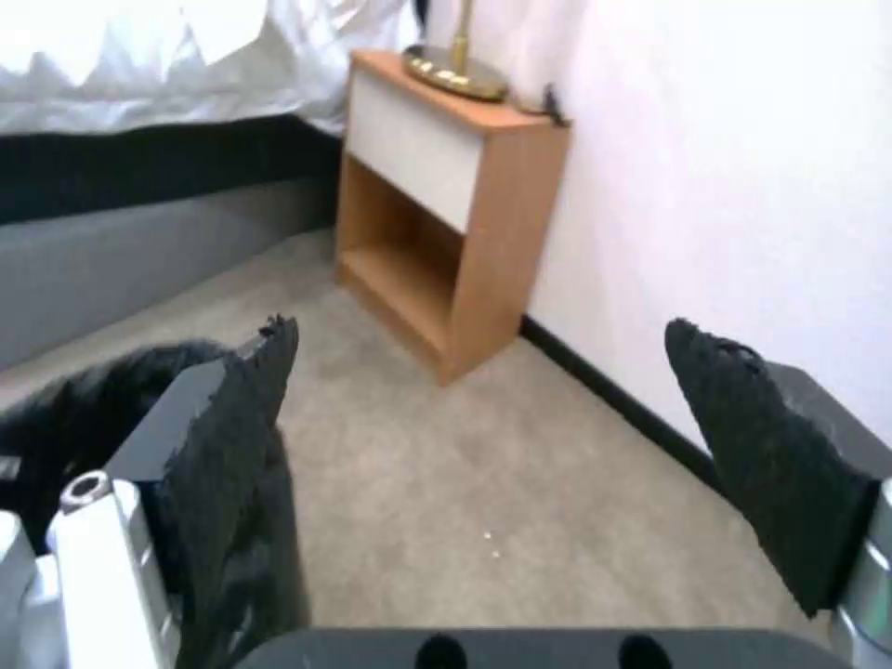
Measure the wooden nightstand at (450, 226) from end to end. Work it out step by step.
Physical size ≈ 49.0 cm
Endpoints: (340, 198), (540, 250)
Size in the image = sqrt((540 - 340)^2 + (250 - 198)^2) = 207 px
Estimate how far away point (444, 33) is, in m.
1.206
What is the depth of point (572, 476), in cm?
90.9
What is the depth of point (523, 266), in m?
1.085
